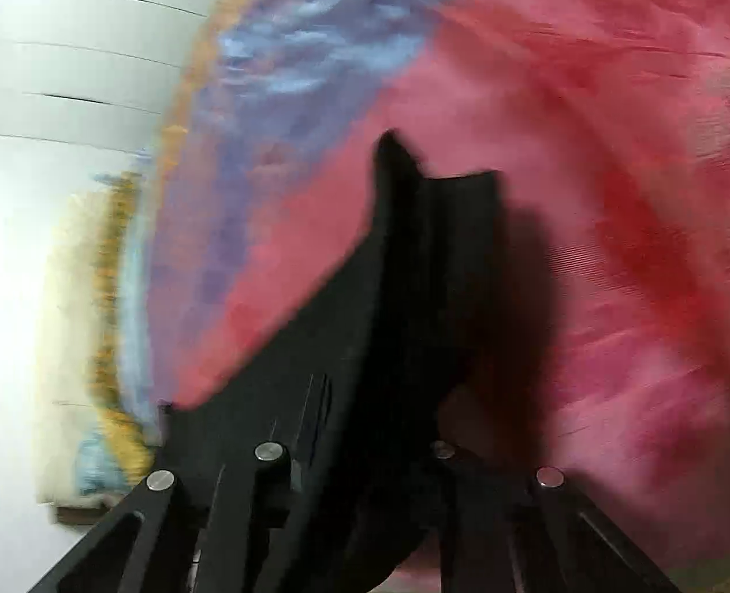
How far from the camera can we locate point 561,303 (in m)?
0.100

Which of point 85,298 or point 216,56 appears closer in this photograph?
point 216,56

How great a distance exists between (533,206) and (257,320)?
212 millimetres

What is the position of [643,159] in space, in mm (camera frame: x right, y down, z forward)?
(81, -39, 74)

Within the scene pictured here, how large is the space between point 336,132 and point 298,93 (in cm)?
8.0

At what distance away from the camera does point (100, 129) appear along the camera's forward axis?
66.04 inches

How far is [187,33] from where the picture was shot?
1424 millimetres

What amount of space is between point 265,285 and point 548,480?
22.4 centimetres

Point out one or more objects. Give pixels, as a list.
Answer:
- cover (634, 182)
- black pants (420, 250)

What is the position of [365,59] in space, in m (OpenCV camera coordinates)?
(0.002, -0.133, 0.168)

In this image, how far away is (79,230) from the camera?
1.274m

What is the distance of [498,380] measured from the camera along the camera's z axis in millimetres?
117

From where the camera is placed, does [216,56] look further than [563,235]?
Yes

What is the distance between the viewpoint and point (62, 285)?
1.122 m

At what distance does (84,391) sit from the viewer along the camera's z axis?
98.8 centimetres

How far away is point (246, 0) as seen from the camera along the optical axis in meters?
0.501

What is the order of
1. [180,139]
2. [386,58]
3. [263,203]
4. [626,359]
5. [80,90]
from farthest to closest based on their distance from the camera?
[80,90]
[180,139]
[263,203]
[386,58]
[626,359]

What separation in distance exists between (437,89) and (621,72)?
0.080 meters
